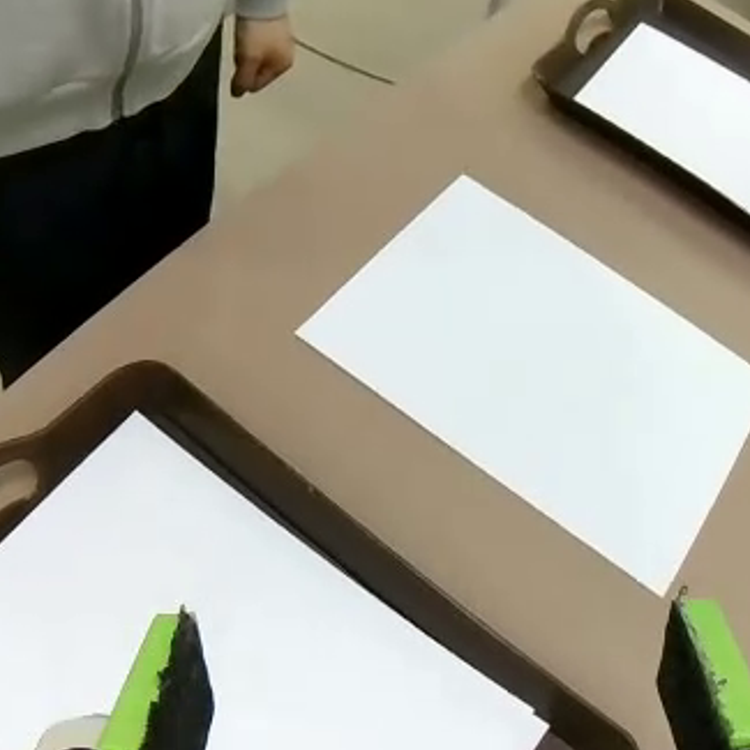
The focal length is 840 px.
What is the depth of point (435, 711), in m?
0.434
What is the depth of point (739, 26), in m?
0.869
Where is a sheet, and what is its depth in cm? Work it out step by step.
Location: (578, 388)
Edge pixels: (379, 252), (722, 491)
Size in pixels = sqrt((722 - 379)^2 + (491 - 252)^2) = 418 px
Actual size ≈ 29.7 cm
Depth = focal length * actual size / size in pixels = 840 * 29.7 / 418 = 59.7 cm
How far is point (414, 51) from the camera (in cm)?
216.0
